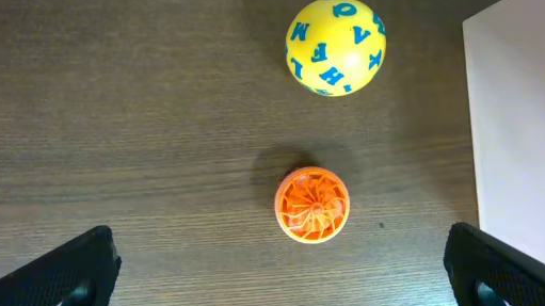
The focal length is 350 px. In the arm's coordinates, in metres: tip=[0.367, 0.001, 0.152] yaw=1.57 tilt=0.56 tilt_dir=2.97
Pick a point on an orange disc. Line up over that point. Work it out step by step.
Orange disc: pixel (313, 198)
Spot straight below the gripper: (260, 187)
Offset right in the image ≈ 0.035 m
Offset up in the image ≈ -0.005 m
Image right, in the arm's axes = (cos(yaw), sin(yaw)) = (cos(1.57), sin(1.57)) = (0.001, 1.000)
Image up, in the arm's axes = (-sin(yaw), cos(yaw)) = (-1.000, 0.001)
Move = offset right · image right + offset up · image up = 0.035 · (0.001, 1.000) + (-0.005) · (-1.000, 0.001) = (0.005, 0.035) m
Goal = tip + move = (0.367, 0.001) + (0.005, 0.035) = (0.372, 0.036) m
Length of the move = √(0.005² + 0.035²) = 0.035 m
Lined up to begin with (within 0.02 m)? 0.035 ≥ 0.02, so no
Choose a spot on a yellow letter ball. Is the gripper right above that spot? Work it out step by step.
Yellow letter ball: pixel (337, 30)
Spot straight below the gripper: (260, 187)
Offset right in the image ≈ 0.042 m
Offset up in the image ≈ 0.098 m
Image right, in the arm's axes = (cos(yaw), sin(yaw)) = (cos(1.57), sin(1.57)) = (0.001, 1.000)
Image up, in the arm's axes = (-sin(yaw), cos(yaw)) = (-1.000, 0.001)
Move = offset right · image right + offset up · image up = 0.042 · (0.001, 1.000) + 0.098 · (-1.000, 0.001) = (-0.098, 0.042) m
Goal = tip + move = (0.367, 0.001) + (-0.098, 0.042) = (0.269, 0.043) m
Length of the move = √((-0.098)² + 0.042²) = 0.107 m
Lined up (within 0.02 m)? 0.107 ≥ 0.02, so no
